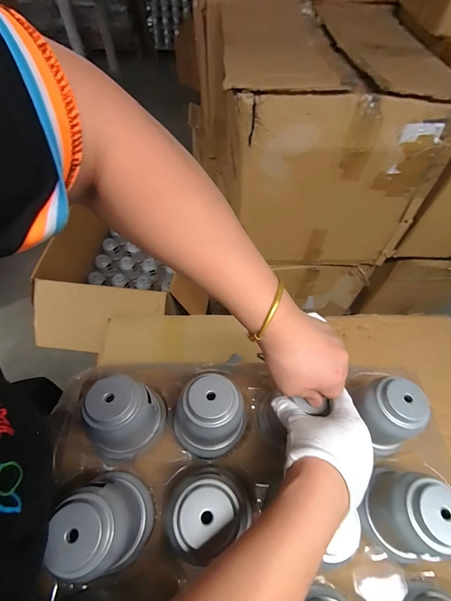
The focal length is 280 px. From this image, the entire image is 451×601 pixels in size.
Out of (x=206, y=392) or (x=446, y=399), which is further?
(x=446, y=399)

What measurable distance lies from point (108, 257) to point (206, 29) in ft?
3.075

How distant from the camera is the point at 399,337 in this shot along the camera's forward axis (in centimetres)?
54.7

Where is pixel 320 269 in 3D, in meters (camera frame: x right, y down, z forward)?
(0.333, -0.096, 0.994)

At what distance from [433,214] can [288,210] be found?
1.708 ft

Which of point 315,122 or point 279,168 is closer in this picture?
point 315,122

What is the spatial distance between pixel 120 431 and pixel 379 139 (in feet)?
2.452

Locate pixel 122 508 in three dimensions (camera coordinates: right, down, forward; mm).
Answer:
(-98, 200, 248)

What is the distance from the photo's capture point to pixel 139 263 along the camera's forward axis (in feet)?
4.776

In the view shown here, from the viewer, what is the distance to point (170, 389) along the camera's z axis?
340 mm

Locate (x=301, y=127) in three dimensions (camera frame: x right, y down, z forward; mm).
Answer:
(158, -346, 631)

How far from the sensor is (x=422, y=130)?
25.67 inches

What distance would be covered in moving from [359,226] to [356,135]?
0.267 metres

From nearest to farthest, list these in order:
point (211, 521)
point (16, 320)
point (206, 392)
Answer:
point (211, 521) < point (206, 392) < point (16, 320)

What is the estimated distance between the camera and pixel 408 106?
2.045 ft

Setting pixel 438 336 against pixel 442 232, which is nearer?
pixel 438 336

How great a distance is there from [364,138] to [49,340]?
115.9 centimetres

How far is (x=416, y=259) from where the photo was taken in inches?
42.92

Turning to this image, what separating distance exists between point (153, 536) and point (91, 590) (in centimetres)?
6.7

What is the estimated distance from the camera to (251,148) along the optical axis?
2.192ft

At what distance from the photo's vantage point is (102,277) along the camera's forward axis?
1.390m

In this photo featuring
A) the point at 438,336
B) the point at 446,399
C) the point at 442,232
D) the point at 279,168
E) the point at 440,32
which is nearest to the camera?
the point at 446,399

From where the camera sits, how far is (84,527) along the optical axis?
216 millimetres
